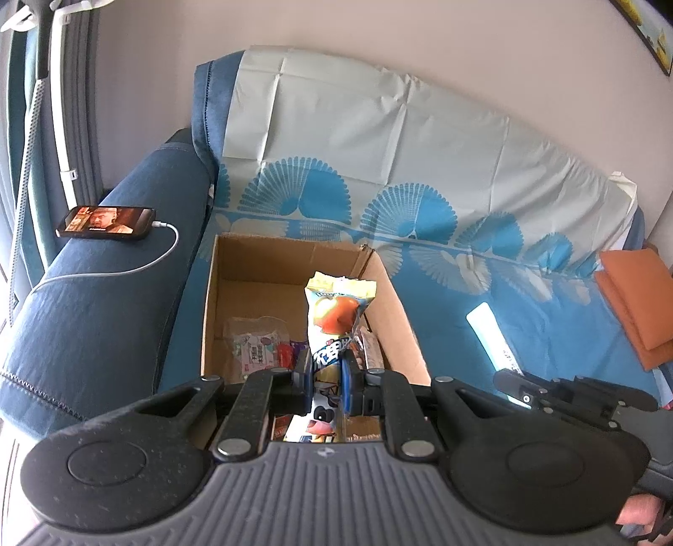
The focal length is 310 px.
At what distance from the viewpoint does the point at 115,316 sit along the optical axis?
12.38 inches

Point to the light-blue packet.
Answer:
(492, 336)

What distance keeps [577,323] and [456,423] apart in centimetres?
107.9

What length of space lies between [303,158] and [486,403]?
711 mm

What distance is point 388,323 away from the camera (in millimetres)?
505

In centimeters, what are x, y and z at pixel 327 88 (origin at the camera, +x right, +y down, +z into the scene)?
(-0.4, -44.2, 62.7)

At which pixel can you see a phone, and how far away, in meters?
[107,222], 0.385 meters

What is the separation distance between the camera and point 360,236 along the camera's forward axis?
78.0cm

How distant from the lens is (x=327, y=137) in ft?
2.251

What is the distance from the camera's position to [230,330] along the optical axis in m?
0.479

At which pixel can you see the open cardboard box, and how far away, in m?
(395, 303), 0.491 m

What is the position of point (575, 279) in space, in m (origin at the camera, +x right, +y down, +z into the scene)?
(0.993, 0.001, 0.975)

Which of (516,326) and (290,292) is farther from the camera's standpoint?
(516,326)

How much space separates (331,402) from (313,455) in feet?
0.257

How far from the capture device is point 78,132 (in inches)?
24.93

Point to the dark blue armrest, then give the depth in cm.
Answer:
(104, 319), 30.1 cm

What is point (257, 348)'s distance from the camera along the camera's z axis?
1.494ft

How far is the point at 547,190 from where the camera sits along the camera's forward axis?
0.817 m

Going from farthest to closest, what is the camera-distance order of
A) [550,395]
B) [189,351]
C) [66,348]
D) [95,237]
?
[189,351], [95,237], [66,348], [550,395]

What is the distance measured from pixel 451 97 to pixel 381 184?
1.014 feet

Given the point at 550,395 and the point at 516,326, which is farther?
the point at 516,326
